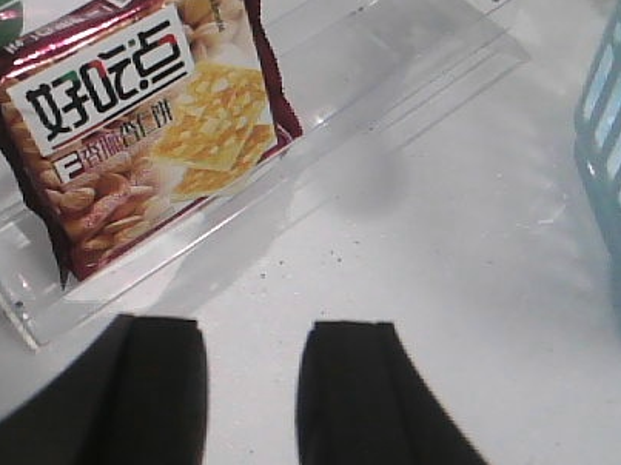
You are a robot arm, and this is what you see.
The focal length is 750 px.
Kindly provide the distance between pixel <131, 254> and pixel <134, 57>. Use centimetres. 11.6 cm
what is distance between pixel <36, 103> and pixel <57, 30>
Use centimetres. 3.3 cm
What is the distance between the camera and pixel <134, 57>, in centimetres? 31.4 cm
